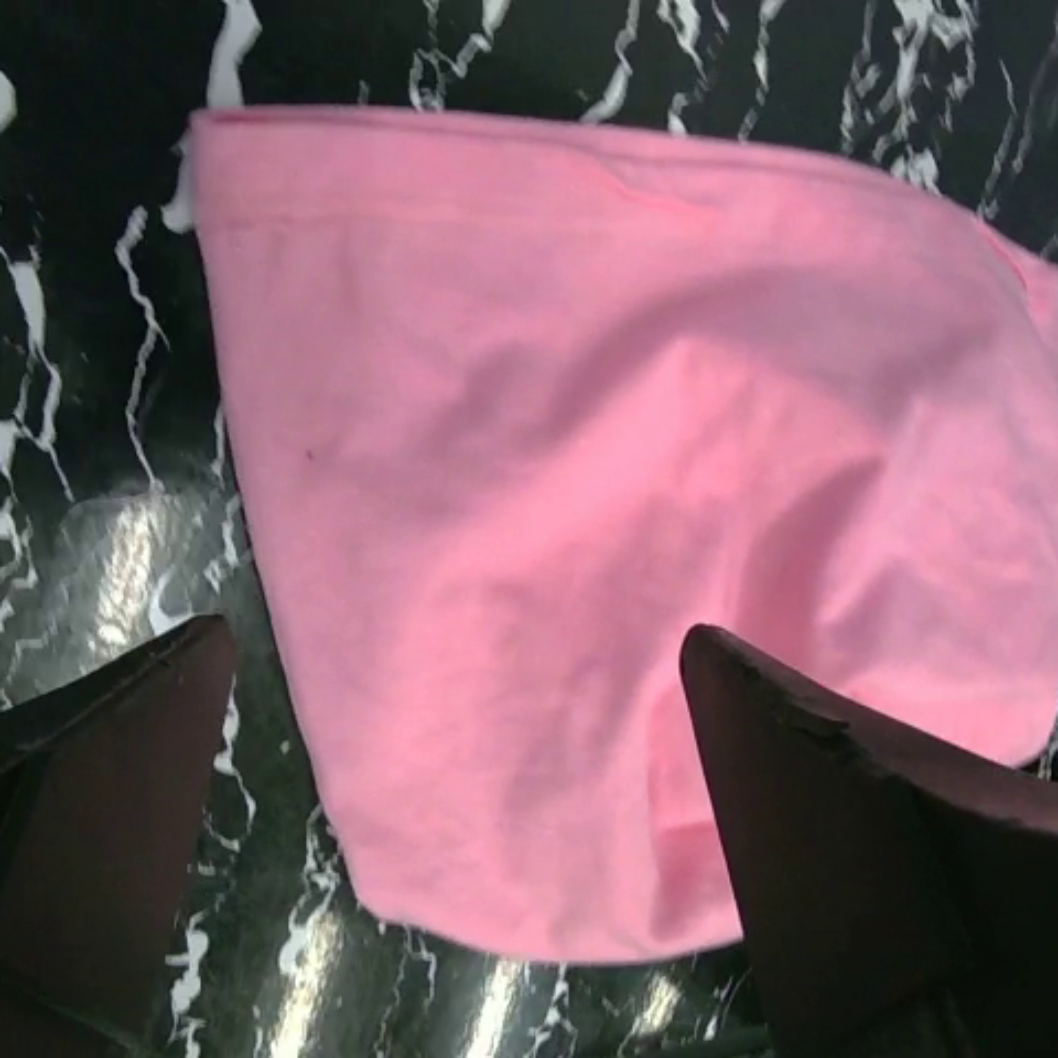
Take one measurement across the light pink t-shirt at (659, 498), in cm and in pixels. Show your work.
Actual size ≈ 27.1 cm
Edge pixels: (624, 960), (687, 140)
Size in the image = √((687 - 624)² + (960 - 140)²) = 822 px
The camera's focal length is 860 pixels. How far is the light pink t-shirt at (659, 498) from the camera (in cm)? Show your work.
Distance = focal length × actual size / size in the image = 860 × 27.1 / 822 = 28.4 cm
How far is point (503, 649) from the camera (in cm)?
26.3
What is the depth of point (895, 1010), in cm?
7.4
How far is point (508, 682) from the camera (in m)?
0.265
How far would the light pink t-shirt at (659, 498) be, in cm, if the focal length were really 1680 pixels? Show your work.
Distance = focal length × actual size / size in the image = 1680 × 27.1 / 822 = 55.4 cm
